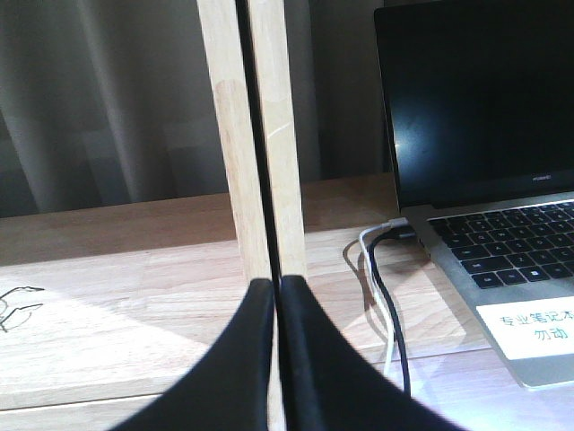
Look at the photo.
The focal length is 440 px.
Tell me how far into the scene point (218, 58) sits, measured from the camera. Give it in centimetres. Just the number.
22.5
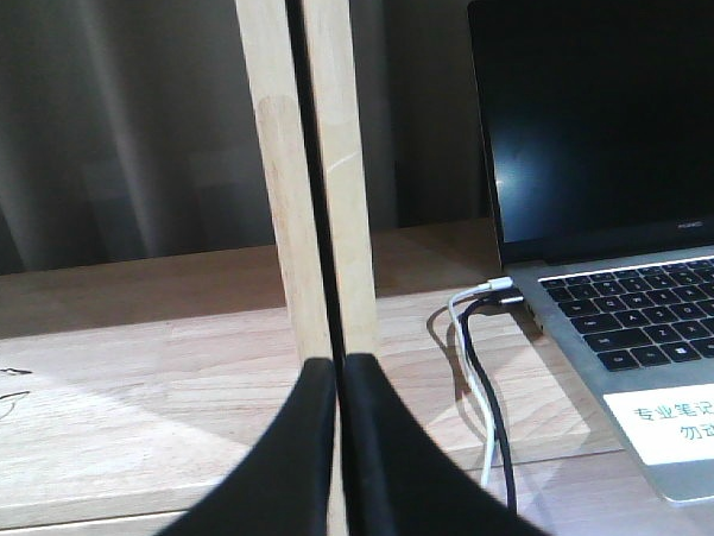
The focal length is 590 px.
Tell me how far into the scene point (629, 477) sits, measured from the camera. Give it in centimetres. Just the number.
34.8
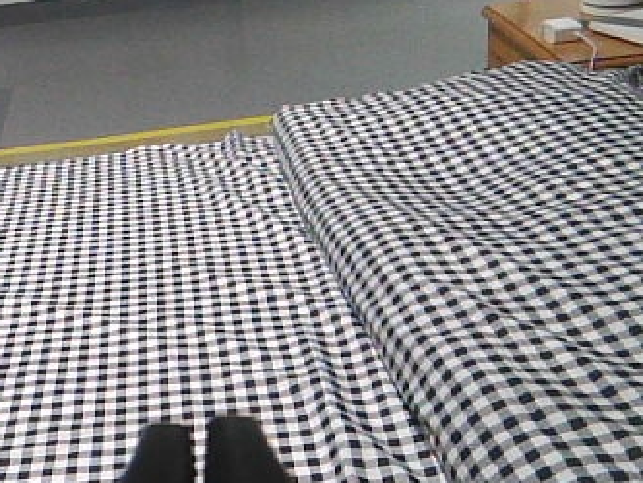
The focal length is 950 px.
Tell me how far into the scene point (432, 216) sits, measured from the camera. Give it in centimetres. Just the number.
106.5
